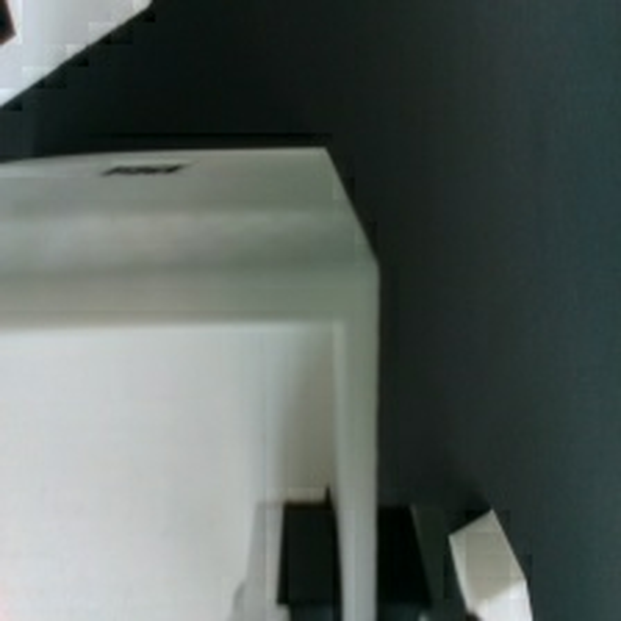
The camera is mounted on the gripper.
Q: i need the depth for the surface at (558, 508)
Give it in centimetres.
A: 19.7 cm
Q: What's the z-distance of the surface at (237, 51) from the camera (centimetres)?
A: 16.6 cm
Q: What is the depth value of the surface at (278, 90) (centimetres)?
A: 16.9 cm
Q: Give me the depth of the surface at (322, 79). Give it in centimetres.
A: 16.9 cm
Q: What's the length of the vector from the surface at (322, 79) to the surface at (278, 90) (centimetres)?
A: 1.7 cm
